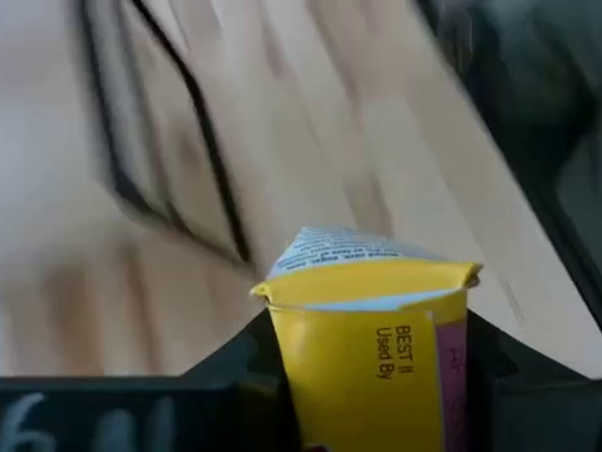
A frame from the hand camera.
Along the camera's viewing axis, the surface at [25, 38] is 18 inches out.
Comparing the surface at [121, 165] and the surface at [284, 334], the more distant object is the surface at [121, 165].
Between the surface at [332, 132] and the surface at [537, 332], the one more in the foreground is the surface at [537, 332].
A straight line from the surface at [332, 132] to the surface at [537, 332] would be 9 inches long.
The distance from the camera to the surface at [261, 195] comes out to 14 inches.
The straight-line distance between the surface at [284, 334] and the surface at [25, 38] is 22 inches.
